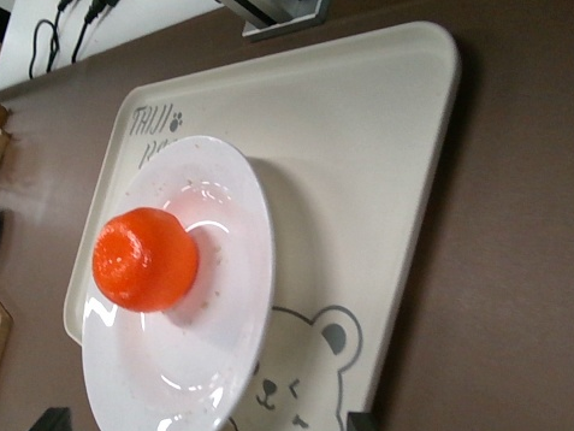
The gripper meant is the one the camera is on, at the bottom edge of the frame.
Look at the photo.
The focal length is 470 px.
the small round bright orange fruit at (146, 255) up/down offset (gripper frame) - 4.1 centimeters up
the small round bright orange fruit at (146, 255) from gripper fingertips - 15.8 centimeters
